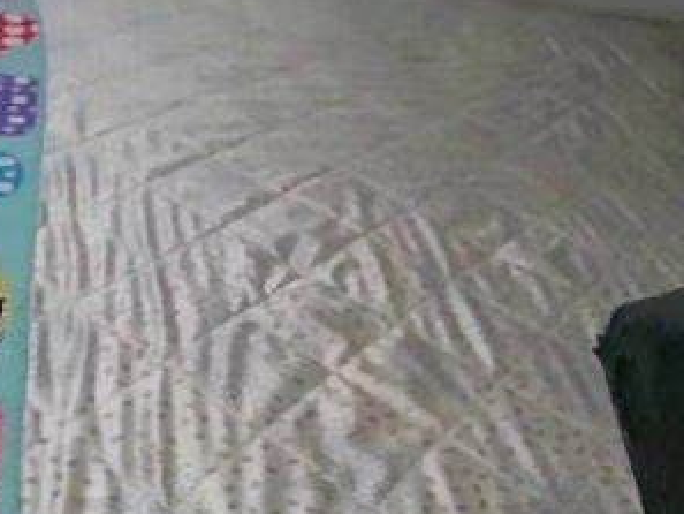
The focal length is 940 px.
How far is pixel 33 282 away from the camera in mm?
704

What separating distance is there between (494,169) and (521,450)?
44.4cm

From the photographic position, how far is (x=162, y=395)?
644mm

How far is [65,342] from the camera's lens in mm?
659

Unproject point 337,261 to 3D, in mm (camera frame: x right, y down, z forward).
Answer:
(-5, 5, 835)

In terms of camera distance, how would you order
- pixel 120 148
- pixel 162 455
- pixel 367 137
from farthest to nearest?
1. pixel 367 137
2. pixel 120 148
3. pixel 162 455

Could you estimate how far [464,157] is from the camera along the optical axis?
1073mm

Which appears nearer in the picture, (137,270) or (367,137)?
(137,270)

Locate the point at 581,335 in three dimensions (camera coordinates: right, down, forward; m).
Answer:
(0.204, 0.068, 0.842)

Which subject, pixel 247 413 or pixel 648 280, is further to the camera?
pixel 648 280

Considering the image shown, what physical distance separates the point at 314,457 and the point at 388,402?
0.290ft

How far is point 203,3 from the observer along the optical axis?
4.164ft

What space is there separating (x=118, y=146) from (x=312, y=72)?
33.9cm

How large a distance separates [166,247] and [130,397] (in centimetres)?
18.7

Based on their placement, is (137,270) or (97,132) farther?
(97,132)

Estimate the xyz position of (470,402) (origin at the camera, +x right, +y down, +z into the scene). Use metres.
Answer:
(0.096, 0.110, 0.727)

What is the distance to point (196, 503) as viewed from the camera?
57.7cm

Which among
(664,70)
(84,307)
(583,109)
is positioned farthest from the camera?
(664,70)

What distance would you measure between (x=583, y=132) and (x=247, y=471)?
30.42 inches

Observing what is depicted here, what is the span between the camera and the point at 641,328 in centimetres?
10.0

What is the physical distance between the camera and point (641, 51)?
1539 mm

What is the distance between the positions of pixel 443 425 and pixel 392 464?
0.064m

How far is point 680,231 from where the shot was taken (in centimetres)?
106.7
